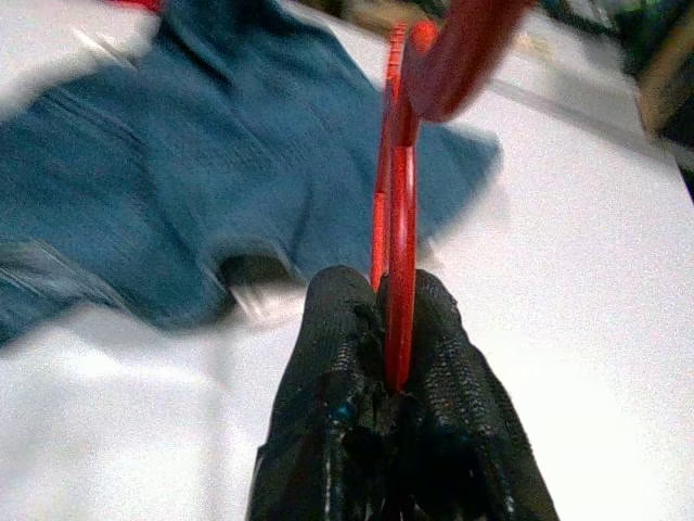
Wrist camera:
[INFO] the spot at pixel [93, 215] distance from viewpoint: 23.7 cm
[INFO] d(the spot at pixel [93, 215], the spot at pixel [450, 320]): 22.7 cm
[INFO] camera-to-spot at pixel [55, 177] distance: 24.7 cm
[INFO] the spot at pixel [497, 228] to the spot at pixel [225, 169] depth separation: 10.6 cm
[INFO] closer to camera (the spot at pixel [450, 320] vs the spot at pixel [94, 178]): the spot at pixel [450, 320]
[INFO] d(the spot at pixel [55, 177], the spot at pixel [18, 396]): 12.1 cm
